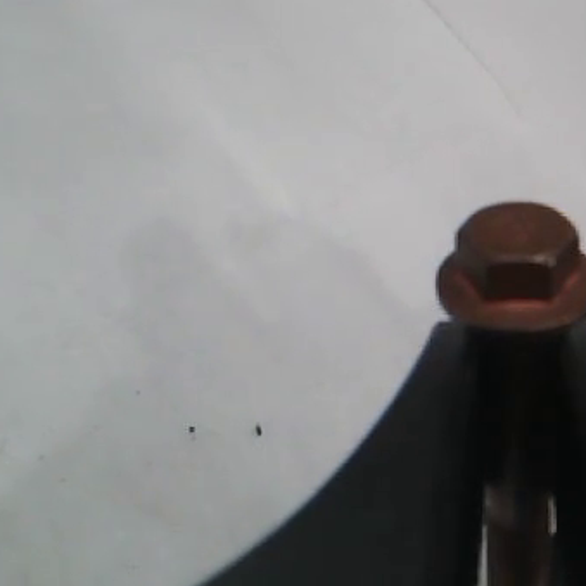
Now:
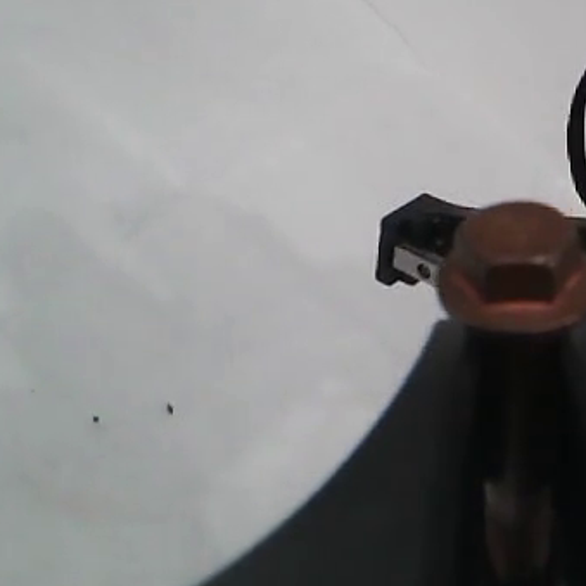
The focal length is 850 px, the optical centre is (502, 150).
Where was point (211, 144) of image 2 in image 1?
[324, 177]
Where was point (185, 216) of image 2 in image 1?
[293, 244]
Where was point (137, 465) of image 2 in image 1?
[222, 480]
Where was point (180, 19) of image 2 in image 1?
[310, 57]
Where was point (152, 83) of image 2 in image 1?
[279, 114]
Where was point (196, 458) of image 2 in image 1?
[276, 482]
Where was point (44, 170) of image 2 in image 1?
[174, 183]
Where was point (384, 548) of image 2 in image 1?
on the gripper
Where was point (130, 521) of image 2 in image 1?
[210, 534]
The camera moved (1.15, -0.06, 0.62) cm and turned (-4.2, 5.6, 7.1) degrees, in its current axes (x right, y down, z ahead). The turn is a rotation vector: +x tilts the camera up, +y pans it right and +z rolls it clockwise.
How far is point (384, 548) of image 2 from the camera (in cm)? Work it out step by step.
In image 1: it moves with the camera, so can't triangulate
Depth ≈ 6.6 cm
